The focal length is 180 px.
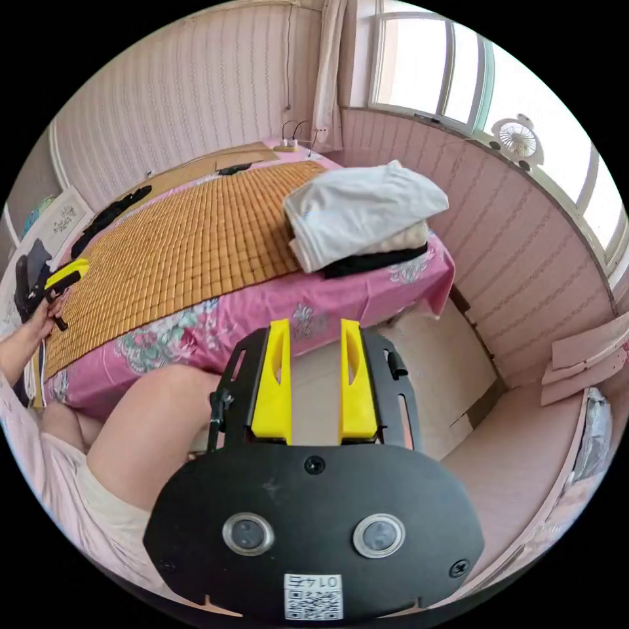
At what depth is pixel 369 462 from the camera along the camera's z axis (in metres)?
0.043

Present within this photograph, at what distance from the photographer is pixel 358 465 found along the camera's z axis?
4.3cm

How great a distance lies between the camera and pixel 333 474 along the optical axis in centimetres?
4.1

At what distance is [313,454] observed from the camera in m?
0.046

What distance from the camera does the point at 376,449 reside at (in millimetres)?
46

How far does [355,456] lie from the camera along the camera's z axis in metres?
0.045
